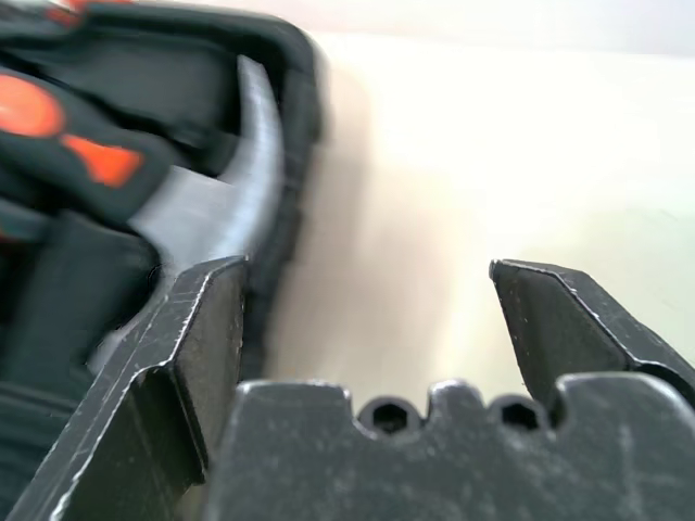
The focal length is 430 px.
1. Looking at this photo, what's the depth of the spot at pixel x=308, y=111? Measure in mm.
146 millimetres
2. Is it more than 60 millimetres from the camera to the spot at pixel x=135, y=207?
yes
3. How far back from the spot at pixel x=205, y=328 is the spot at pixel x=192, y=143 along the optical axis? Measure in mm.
76 millimetres
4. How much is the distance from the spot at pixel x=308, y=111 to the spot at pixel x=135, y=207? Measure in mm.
65 millimetres
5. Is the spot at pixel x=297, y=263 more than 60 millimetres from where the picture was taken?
yes
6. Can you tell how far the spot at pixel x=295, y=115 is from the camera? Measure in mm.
144 millimetres
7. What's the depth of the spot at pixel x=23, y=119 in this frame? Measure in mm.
146 millimetres
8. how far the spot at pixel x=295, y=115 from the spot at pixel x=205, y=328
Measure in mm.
96 millimetres
